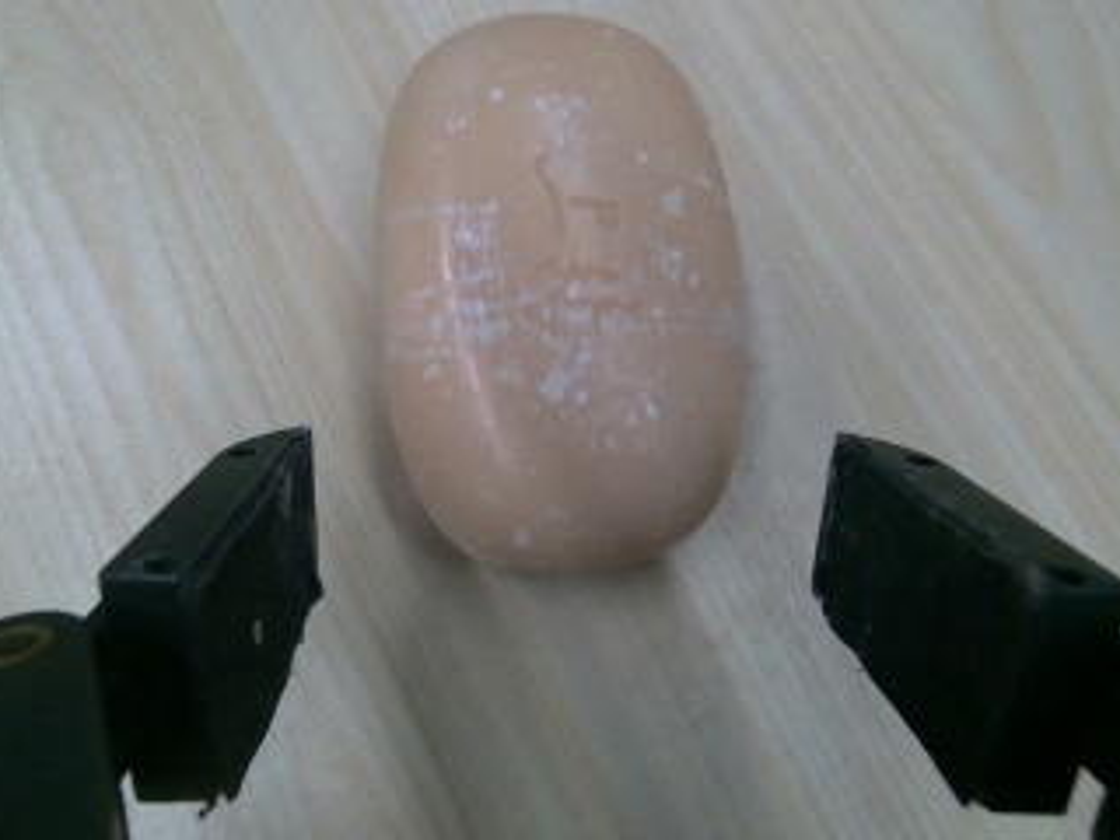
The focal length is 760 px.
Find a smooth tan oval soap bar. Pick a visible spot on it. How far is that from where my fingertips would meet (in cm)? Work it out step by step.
Where the fingertips would meet: pixel (552, 463), depth ≈ 11.2 cm
Smooth tan oval soap bar: pixel (561, 264), depth ≈ 11.2 cm
Ahead = object depth − fingertip depth = 11.2 − 11.2 = 0.0 cm
Right of the fingertips ≈ 0.1 cm
Down from the fingertips ≈ -2.9 cm
Total distance = √(ahead² + right² + down²) = √(0.0² + 0.1² + (-2.9)²) = 2.9 cm
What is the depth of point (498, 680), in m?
0.13
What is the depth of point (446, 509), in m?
0.12
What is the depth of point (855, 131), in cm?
14.8
